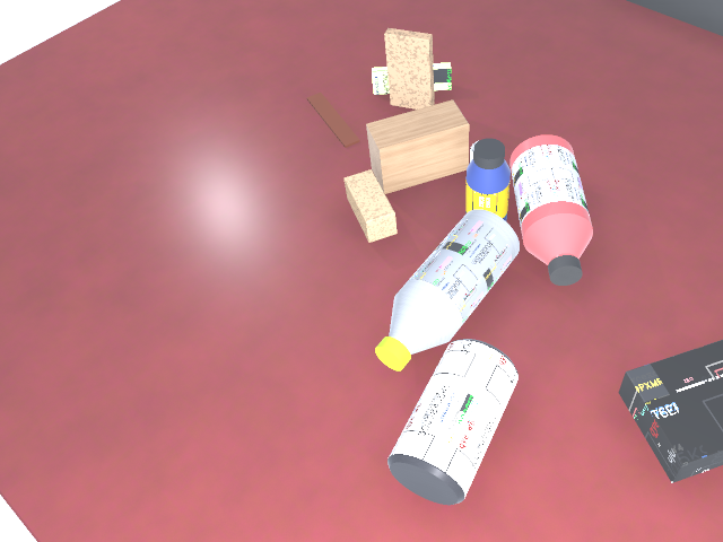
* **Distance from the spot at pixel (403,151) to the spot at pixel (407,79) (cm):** 13.8 cm
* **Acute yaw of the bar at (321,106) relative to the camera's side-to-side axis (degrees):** 62 deg
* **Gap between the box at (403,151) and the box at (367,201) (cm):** 0.8 cm
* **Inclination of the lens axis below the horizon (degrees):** 51 deg
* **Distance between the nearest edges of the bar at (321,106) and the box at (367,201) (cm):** 8.0 cm
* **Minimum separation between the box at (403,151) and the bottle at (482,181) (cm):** 5.3 cm
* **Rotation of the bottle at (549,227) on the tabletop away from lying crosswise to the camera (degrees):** 89 deg
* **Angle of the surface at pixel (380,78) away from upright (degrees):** 2 deg
